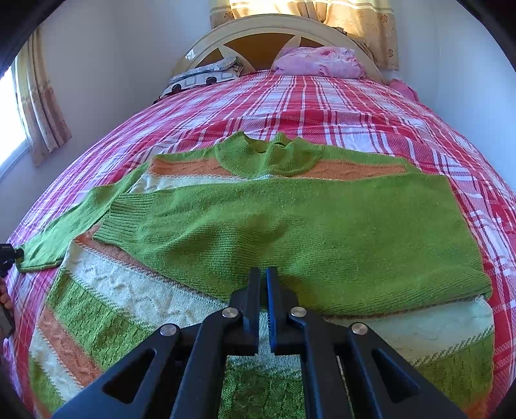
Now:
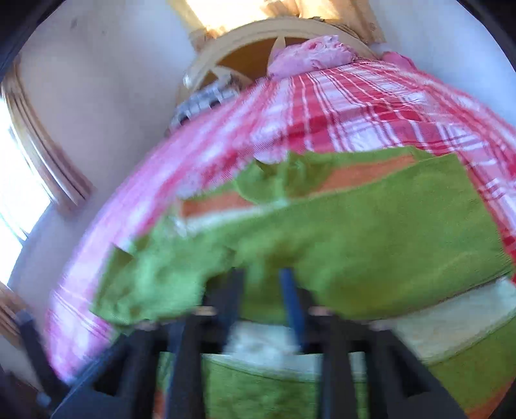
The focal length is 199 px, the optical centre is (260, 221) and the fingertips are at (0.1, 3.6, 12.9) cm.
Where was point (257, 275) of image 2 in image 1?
[226, 244]
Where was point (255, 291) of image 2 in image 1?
[222, 260]
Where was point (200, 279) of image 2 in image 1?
[162, 236]
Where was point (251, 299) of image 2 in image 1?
[216, 269]
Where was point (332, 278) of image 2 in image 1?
[311, 263]
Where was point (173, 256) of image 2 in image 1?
[134, 209]
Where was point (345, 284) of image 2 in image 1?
[324, 271]
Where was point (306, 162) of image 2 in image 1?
[295, 146]
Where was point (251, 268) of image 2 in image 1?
[220, 236]
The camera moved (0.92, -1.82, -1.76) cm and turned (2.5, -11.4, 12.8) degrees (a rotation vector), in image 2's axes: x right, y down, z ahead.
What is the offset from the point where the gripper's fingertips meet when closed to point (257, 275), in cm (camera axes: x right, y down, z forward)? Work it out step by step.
In image 1: (226, 244)
Lens distortion: too large to triangulate
Depth ≈ 14.6 cm
Right of the camera = (x − centre x) × depth ÷ focal length = (257 − 260) × 14.6 ÷ 199 = -0.2 cm
Down from the camera = (y − centre y) × depth ÷ focal length = (275 − 221) × 14.6 ÷ 199 = 4.0 cm
Offset = (right, down, depth) − fingertips = (-0.2, 4.0, 14.6) − (0.1, 3.6, 12.9) = (-0.3, 0.4, 1.7) cm
Would the fingertips close on that exact spot? no
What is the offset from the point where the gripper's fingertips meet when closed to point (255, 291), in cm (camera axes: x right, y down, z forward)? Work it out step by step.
In image 1: (222, 260)
Lens distortion: too large to triangulate
Depth ≈ 13.8 cm
Right of the camera ≈ -0.3 cm
Down from the camera ≈ 5.0 cm
Offset = (right, down, depth) − fingertips = (-0.3, 5.0, 13.8) − (0.1, 3.6, 12.9) = (-0.4, 1.4, 0.9) cm
Would the fingertips close on that exact spot? maybe
